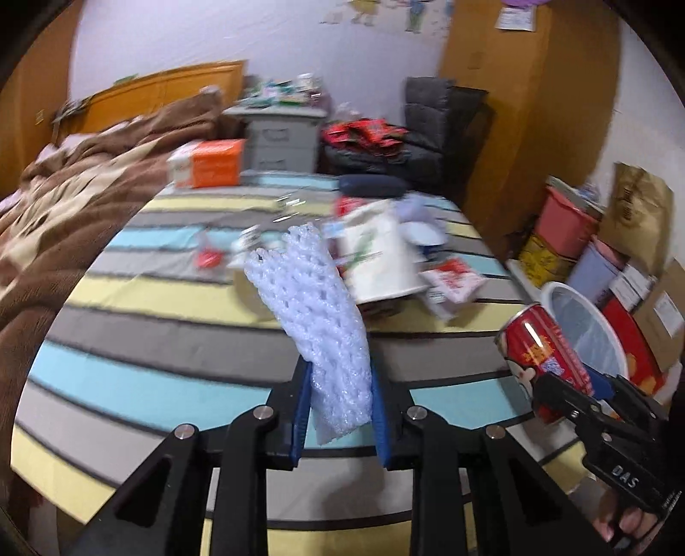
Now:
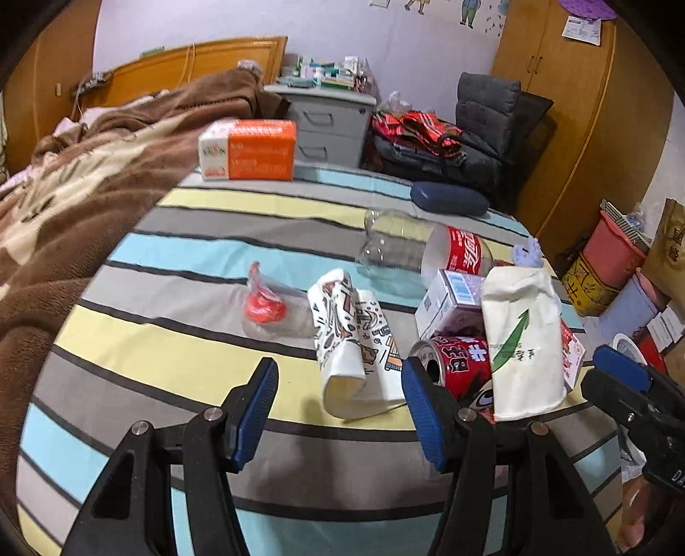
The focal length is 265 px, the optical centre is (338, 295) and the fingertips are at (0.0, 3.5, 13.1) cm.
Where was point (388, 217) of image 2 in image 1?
[312, 203]
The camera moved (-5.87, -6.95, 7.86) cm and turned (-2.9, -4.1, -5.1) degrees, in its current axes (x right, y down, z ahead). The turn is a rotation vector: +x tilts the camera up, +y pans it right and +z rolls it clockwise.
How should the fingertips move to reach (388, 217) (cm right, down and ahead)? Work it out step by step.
Same point in image 1: (312, 203)
Lens distortion: too large to triangulate
Estimated depth ~ 21.8 cm
Right of the camera ~ 4.3 cm
Down from the camera ~ -6.7 cm
From the fingertips = (right, down, depth) - fingertips = (4.3, -6.7, 21.8) - (0.0, 3.5, 13.1) = (4.3, -10.2, 8.7) cm
Between the fingers? no
